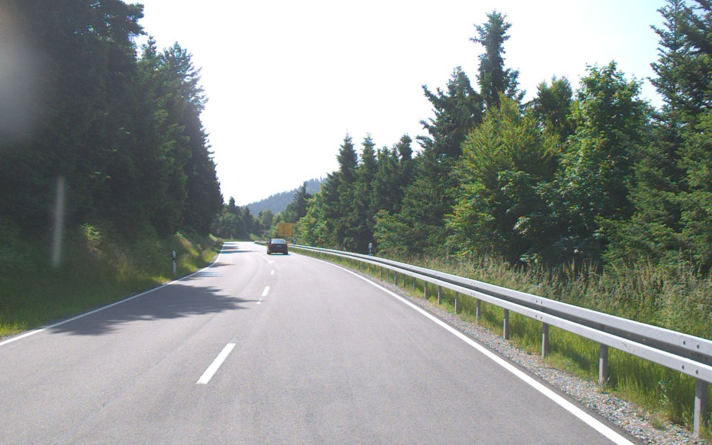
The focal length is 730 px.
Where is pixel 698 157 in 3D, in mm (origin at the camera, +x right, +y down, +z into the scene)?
(8426, -1522, 18038)

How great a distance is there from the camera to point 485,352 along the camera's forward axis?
9932 millimetres

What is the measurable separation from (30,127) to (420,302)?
13.2m

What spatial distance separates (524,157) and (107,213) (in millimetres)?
21069

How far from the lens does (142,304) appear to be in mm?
17786

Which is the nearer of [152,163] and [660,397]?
[660,397]

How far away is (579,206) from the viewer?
2716 centimetres

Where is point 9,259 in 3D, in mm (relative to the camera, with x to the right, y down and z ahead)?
(-8916, 909, 18917)

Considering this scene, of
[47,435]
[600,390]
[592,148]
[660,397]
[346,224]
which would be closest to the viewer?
[47,435]

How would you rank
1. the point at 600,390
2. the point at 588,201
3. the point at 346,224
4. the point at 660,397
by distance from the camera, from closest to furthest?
the point at 660,397, the point at 600,390, the point at 588,201, the point at 346,224

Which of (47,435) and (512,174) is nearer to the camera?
(47,435)

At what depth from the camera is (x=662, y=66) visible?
21432mm

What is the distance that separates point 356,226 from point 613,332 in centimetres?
6954

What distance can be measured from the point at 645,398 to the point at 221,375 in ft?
14.7

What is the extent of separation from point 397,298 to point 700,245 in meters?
7.33

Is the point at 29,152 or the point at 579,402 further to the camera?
the point at 29,152

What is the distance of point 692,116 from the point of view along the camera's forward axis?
18.3m

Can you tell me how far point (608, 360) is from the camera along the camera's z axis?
782 centimetres

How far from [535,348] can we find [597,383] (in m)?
2.20

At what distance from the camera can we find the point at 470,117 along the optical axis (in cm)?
3896

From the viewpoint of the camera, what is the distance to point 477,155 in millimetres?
34085

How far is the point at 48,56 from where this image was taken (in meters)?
23.6

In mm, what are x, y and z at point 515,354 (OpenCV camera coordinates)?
(2173, 1713, 9936)
